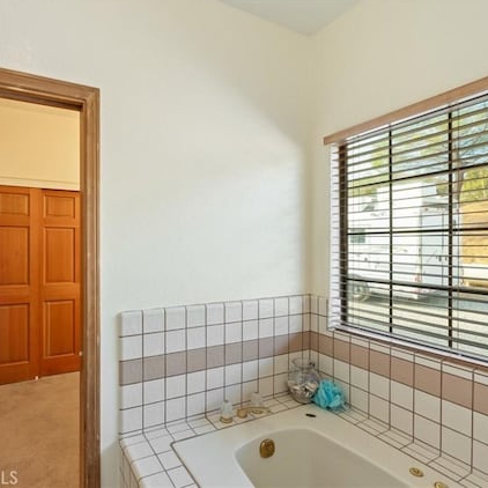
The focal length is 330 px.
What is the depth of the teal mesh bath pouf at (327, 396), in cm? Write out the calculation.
Opposite edges: (312, 396), (345, 396)
Real size ≈ 17.2 cm
Size in pixels = 345 - 312 = 33 px
Distance = focal length · real size / size in pixels = 330 · 17.2 / 33 = 172.0 cm
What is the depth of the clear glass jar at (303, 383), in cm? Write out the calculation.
Opposite edges: (303, 357), (303, 404)
Real size ≈ 25.0 cm
Size in pixels = 404 - 357 = 47 px
Distance = focal length · real size / size in pixels = 330 · 25.0 / 47 = 175.5 cm
